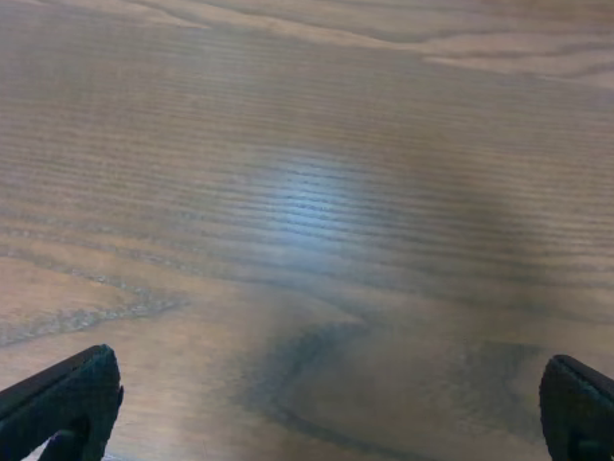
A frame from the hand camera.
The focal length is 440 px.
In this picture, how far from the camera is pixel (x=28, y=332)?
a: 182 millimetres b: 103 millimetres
a
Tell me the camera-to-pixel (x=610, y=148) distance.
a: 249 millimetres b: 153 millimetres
a
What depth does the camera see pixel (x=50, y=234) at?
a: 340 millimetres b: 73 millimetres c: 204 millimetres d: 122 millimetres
c
